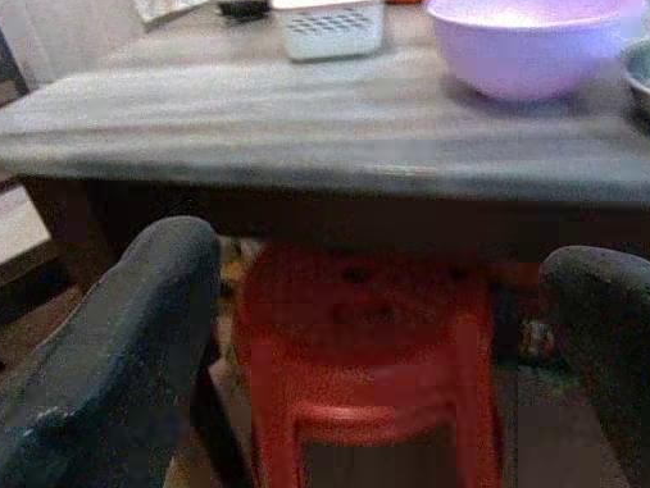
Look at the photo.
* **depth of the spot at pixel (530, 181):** 27.8 cm.
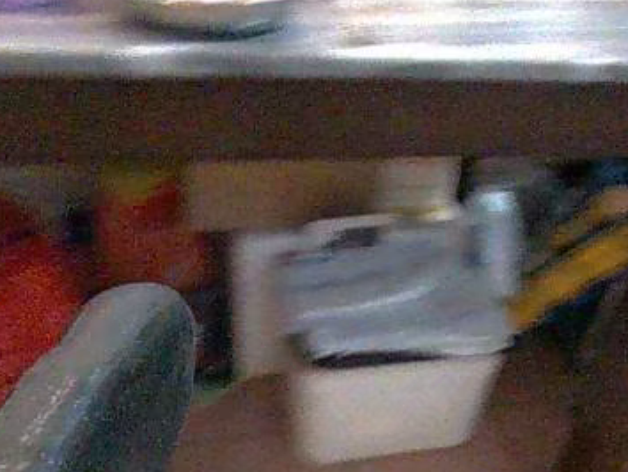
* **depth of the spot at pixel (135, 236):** 110.8 cm.
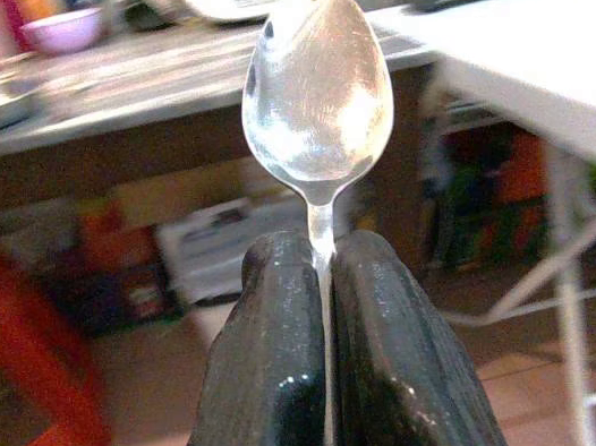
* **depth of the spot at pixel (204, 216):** 106.9 cm.
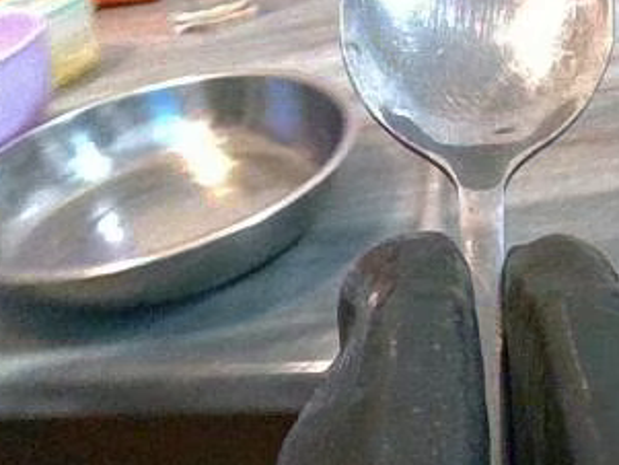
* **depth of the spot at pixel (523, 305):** 8.2 cm.
